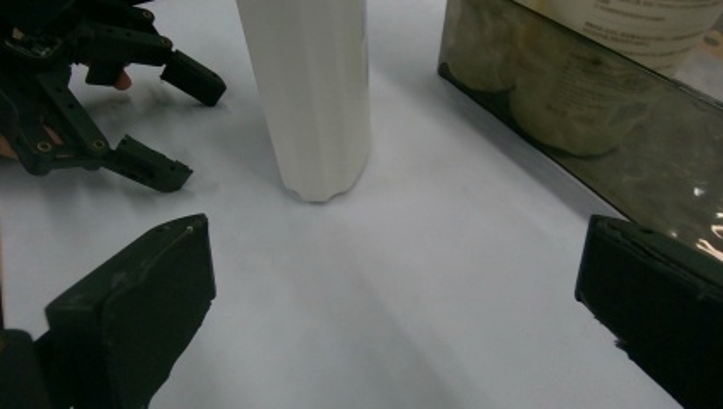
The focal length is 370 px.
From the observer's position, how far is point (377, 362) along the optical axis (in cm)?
16.6

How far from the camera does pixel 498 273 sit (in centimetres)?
19.1

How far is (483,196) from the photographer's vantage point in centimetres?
22.1

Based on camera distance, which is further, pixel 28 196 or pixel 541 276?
pixel 28 196

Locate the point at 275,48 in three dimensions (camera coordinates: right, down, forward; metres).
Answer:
(-0.035, -0.063, 0.150)

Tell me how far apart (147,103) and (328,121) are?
18.7 cm

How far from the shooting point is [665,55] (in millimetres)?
176

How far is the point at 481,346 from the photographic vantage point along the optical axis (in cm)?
16.9

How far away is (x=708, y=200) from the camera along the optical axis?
16.7 centimetres

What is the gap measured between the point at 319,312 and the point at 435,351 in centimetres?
5.7

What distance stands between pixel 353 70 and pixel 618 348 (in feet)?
0.575

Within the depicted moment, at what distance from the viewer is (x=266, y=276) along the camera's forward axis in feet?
0.634

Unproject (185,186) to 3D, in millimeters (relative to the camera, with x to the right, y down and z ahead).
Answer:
(-110, -11, 232)

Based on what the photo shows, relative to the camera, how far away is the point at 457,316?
0.584ft

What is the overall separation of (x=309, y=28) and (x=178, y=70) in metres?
0.157

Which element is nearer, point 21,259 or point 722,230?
point 722,230

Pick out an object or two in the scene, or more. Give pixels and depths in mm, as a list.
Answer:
- white bottle [312,94]: 165 mm

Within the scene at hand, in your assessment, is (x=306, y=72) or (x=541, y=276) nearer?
(x=306, y=72)
